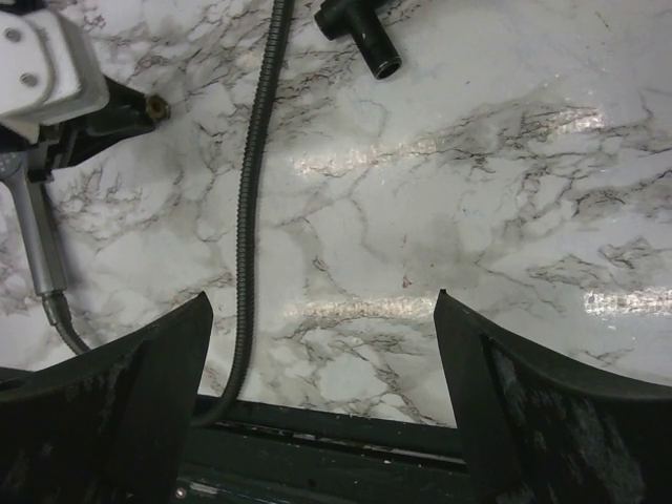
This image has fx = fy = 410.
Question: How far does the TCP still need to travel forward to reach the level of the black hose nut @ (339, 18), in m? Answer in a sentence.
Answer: The approach-axis offset between the TCP and the black hose nut @ (339, 18) is 0.205m.

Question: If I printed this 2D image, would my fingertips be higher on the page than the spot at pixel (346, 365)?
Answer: Yes.

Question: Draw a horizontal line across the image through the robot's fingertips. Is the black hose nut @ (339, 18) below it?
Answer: No.

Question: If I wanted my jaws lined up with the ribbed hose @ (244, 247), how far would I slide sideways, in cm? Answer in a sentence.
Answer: To line the gripper up with the ribbed hose @ (244, 247), it needs to move 7.0cm left.

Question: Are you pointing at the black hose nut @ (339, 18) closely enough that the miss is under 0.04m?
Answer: Yes

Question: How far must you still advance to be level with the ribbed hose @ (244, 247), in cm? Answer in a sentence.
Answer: Measured along the approach axis, the fingertips are short of the ribbed hose @ (244, 247) by 13.9cm.

